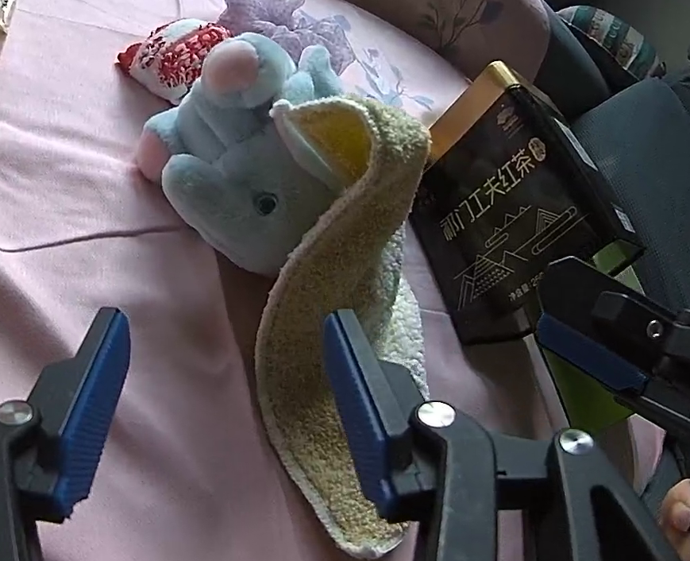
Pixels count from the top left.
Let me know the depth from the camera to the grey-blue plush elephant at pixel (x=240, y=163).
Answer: 182 mm.
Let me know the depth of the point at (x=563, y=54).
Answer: 855 mm.
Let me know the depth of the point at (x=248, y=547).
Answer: 157 mm.
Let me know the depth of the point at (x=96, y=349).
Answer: 94 mm.
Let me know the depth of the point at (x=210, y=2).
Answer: 334 mm.
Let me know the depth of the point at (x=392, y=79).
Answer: 486 mm.
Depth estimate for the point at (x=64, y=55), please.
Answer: 212 mm.
